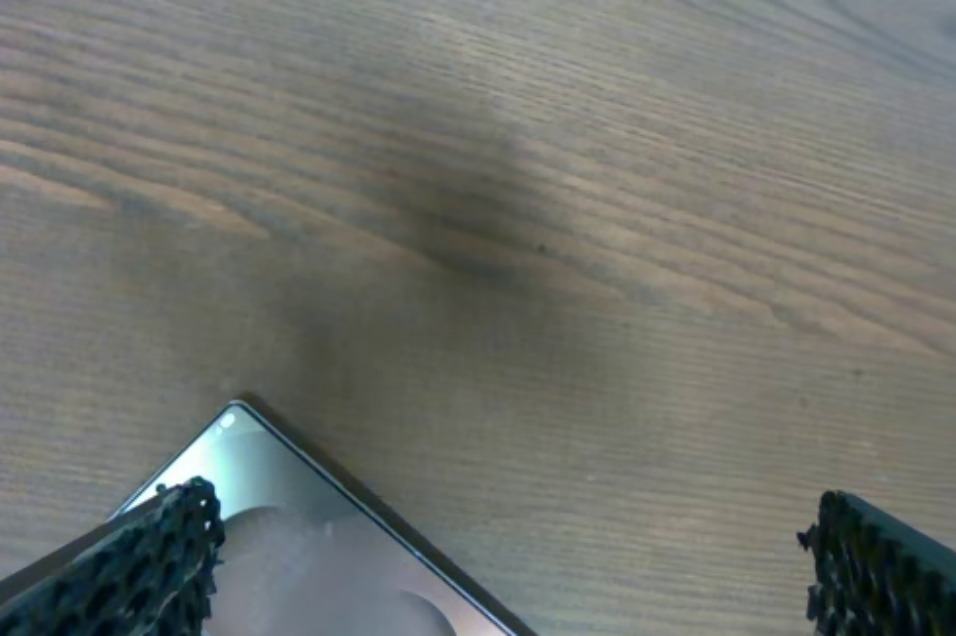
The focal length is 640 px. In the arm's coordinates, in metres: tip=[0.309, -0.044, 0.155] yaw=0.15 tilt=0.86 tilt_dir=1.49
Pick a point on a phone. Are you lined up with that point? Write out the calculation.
Phone: pixel (336, 582)
Going straight down, the gripper lands at: (415, 541)
Offset right in the image ≈ -0.026 m
Offset up in the image ≈ -0.014 m
Image right, in the arm's axes = (cos(yaw), sin(yaw)) = (cos(0.15), sin(0.15)) = (0.989, 0.149)
Image up, in the arm's axes = (-sin(yaw), cos(yaw)) = (-0.149, 0.989)
Move = offset right × image right + offset up × image up = -0.026 × (0.989, 0.149) + (-0.014) × (-0.149, 0.989) = (-0.024, -0.018) m
Goal = tip + move = (0.309, -0.044) + (-0.024, -0.018) = (0.285, -0.062) m
Distance to move = √((-0.024)² + (-0.018)²) = 0.030 m
Lined up (within 0.02 m)? 0.030 ≥ 0.02, so no
